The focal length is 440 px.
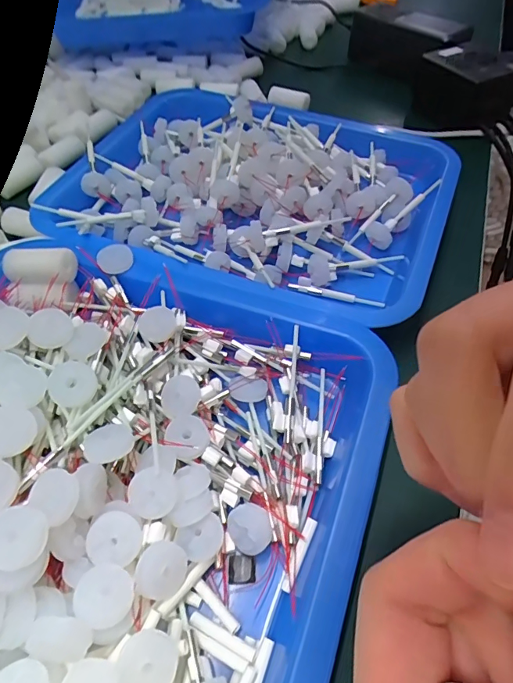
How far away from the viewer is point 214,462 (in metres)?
0.21

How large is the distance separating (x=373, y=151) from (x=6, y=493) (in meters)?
0.35

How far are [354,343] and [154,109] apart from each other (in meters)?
0.30

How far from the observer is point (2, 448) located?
0.570ft

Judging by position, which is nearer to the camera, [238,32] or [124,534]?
[124,534]

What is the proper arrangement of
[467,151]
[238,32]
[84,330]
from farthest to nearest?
[238,32] → [467,151] → [84,330]

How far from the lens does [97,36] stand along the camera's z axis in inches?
20.32

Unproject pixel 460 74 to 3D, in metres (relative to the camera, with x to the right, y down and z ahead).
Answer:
(0.188, -0.246, 0.403)

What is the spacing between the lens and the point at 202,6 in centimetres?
53.0

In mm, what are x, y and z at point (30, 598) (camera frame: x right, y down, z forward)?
(-82, 93, 158)

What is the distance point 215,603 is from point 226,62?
535 mm

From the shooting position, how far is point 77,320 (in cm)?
23.4

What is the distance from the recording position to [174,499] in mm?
187

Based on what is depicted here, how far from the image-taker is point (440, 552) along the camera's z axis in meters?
0.09

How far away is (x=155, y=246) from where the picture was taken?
0.30 meters

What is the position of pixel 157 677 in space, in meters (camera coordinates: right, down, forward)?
(-0.035, 0.118, 0.154)

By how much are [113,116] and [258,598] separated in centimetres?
43.4

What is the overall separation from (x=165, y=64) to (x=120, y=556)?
51.5 centimetres

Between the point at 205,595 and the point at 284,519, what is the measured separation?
45 millimetres

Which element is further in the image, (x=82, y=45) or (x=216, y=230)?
(x=82, y=45)

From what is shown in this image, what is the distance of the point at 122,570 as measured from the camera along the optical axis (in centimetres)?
16.8

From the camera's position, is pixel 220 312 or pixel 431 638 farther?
pixel 220 312

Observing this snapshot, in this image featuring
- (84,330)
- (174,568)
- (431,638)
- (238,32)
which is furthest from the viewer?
(238,32)
